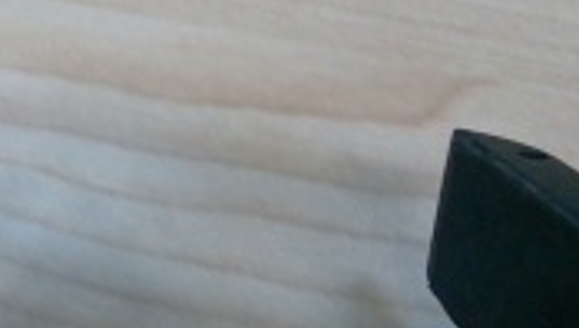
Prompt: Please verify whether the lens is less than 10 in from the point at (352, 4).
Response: yes

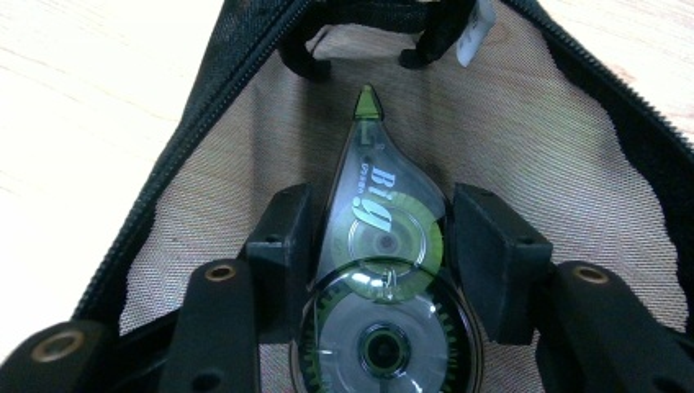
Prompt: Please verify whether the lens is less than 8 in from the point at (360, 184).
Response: yes

